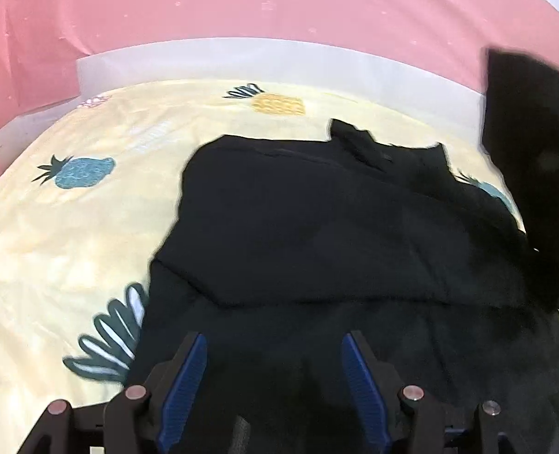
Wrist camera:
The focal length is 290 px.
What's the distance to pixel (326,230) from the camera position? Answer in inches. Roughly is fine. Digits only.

10

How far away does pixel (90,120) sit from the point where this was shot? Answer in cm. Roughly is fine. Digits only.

49

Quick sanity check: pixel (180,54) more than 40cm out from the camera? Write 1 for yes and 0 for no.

1

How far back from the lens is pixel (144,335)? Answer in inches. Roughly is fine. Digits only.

7

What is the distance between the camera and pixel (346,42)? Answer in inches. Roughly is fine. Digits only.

22

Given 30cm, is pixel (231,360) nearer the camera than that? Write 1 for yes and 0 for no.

1

